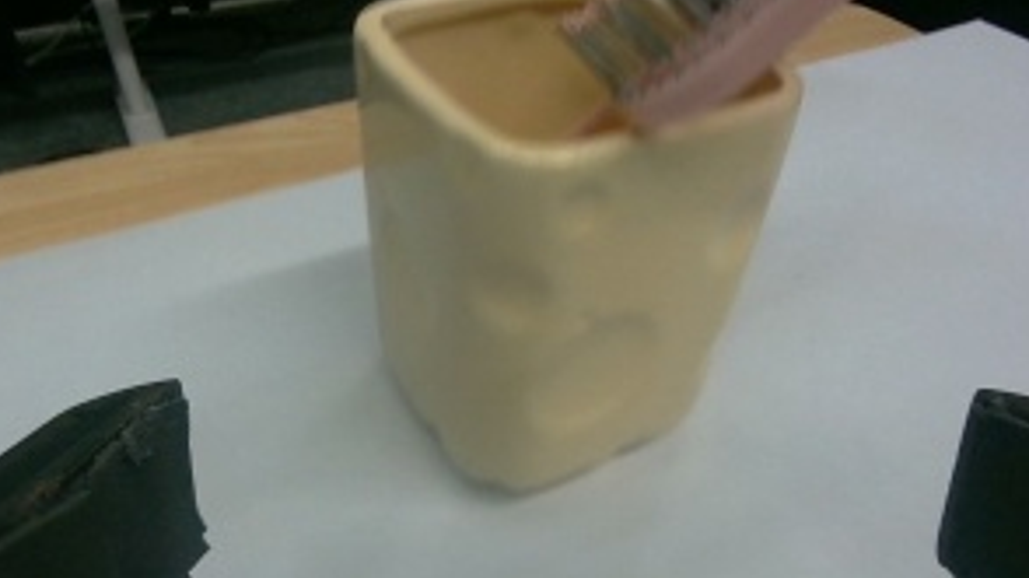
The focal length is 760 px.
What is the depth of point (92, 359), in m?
0.25
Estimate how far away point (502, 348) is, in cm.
17.1
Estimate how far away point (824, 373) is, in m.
0.26
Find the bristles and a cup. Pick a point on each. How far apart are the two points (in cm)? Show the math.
Bristles: at (666, 19), depth ≈ 13.9 cm
Cup: at (568, 250), depth ≈ 15.1 cm
Offset across the image ≈ 4.4 cm
Depth offset = 15.1 - 13.9 = 1.2 cm
Straight-line distance = √(offset across the image² + depth offset²) = √(4.4² + 1.2²) = 4.6 cm
